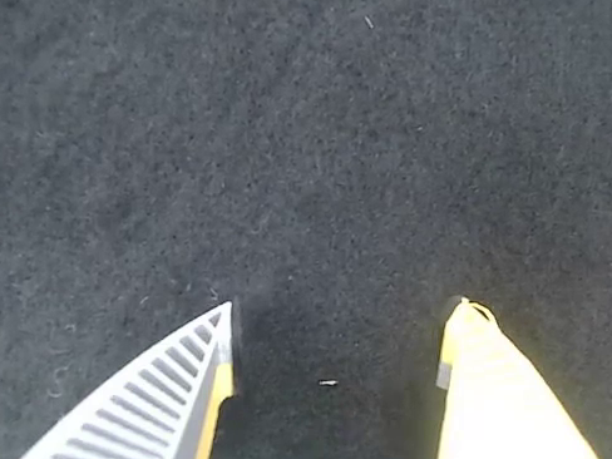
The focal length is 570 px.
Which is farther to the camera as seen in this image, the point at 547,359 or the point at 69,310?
the point at 547,359

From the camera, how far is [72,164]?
0.443 ft

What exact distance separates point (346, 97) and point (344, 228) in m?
0.04

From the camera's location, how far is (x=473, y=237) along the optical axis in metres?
0.16

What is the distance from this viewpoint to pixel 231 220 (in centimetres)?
14.2

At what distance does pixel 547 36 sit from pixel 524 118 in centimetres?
2.5

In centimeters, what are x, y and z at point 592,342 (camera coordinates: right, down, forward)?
(7.8, 3.1, 16.1)

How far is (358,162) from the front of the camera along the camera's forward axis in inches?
5.94

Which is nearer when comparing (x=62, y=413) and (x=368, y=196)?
(x=62, y=413)

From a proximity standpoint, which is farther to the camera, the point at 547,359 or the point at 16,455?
the point at 547,359

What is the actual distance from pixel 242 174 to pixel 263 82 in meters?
0.03

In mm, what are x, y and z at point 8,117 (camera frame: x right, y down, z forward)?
(-71, -27, 133)

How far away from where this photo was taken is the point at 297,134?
148 millimetres

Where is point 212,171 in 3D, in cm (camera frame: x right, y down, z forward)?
(-2.3, -1.5, 14.2)

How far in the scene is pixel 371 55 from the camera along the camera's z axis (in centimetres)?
15.4

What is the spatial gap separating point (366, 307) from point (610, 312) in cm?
6.9

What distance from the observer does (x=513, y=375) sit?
4.12 inches

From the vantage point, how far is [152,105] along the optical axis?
0.14 m

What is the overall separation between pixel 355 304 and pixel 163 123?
0.07 m

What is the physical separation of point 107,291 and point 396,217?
0.249ft

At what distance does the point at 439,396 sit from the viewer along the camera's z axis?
0.15m
